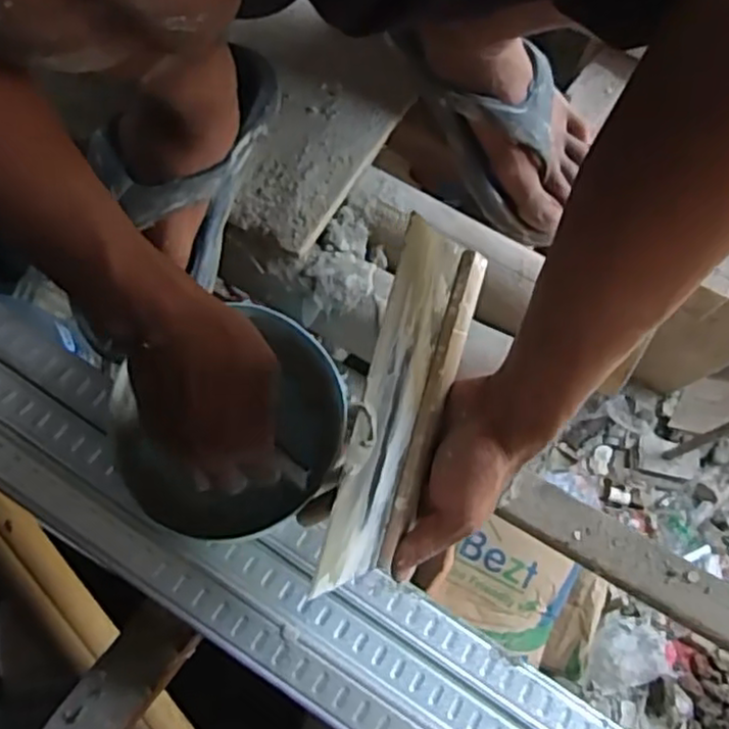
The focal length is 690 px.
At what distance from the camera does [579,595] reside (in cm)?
219.4

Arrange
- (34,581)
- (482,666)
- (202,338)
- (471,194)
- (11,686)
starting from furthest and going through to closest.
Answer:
(11,686) > (34,581) > (471,194) > (482,666) > (202,338)

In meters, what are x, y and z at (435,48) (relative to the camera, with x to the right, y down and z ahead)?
(0.057, -0.254, 0.557)

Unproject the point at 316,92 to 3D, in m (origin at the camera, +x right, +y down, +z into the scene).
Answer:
(-0.041, -0.232, 0.590)

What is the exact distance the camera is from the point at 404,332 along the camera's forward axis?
1.202 ft

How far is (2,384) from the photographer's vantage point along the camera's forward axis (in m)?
0.51

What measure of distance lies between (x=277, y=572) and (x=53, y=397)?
211mm

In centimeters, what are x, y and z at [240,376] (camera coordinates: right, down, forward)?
(-7.0, 0.7, 39.4)

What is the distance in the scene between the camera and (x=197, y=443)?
0.39 meters

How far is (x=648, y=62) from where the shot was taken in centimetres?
29.6

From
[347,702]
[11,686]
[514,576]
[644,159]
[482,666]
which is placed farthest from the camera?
[11,686]

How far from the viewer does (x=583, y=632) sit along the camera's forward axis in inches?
84.22

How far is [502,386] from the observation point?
0.40 metres

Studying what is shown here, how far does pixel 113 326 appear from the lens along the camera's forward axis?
378 mm

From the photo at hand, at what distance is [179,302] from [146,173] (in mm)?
156

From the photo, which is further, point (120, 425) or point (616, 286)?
point (120, 425)

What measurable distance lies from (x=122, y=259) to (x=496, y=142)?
33.9 centimetres

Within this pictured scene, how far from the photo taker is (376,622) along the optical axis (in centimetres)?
49.3

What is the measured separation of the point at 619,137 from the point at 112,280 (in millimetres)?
255

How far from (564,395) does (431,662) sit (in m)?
0.23

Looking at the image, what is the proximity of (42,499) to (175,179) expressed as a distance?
0.24m

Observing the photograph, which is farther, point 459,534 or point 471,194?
point 471,194

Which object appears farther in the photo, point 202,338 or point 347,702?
point 347,702
